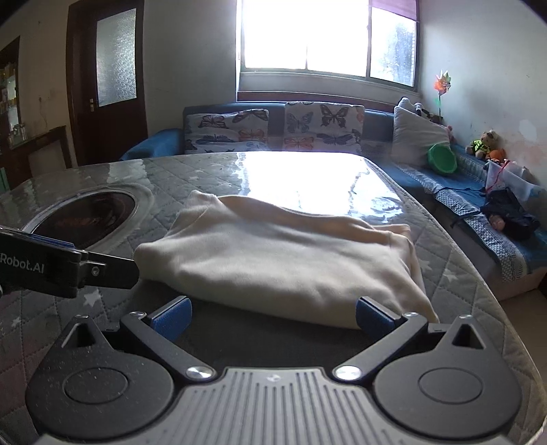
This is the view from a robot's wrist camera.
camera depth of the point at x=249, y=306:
195 mm
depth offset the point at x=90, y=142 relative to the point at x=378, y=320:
1856 mm
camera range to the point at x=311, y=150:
1737 mm
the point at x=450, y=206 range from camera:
1249 mm
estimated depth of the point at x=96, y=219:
347 mm
